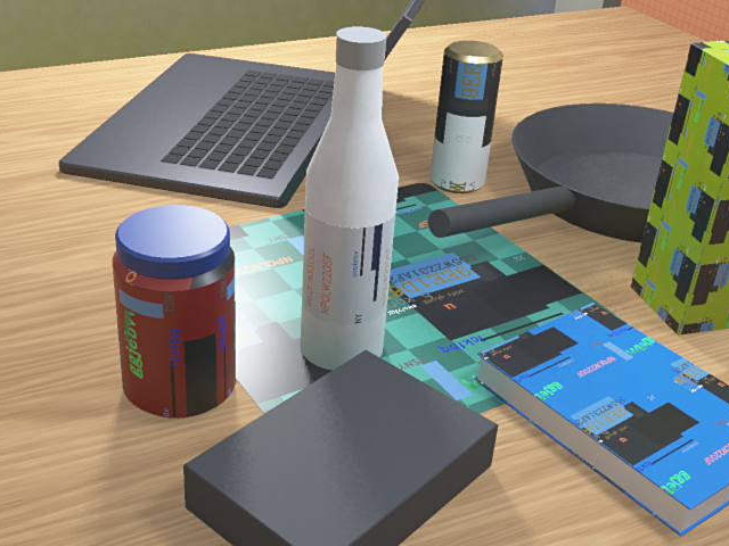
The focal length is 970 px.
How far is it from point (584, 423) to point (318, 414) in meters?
0.168

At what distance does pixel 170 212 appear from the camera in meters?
0.608

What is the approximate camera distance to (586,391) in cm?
64.2

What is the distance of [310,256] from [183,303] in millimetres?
105

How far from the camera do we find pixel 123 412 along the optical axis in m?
0.628

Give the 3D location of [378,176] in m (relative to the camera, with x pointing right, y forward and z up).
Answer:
(0.009, 0.610, 0.060)

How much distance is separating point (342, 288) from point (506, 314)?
168mm

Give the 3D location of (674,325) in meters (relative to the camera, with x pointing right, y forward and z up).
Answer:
(0.235, 0.747, -0.040)

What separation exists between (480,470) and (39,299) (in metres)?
0.359

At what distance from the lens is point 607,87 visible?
3.924 feet

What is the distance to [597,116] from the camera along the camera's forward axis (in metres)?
1.022

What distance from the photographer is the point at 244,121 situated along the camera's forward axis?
101.0cm

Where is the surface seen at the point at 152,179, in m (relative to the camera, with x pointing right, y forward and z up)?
(-0.196, 0.890, 0.087)

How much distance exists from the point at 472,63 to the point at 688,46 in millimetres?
620

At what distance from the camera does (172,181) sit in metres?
0.888

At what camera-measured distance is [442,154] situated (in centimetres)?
90.9

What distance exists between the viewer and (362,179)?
23.86 inches

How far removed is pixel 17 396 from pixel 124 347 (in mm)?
90
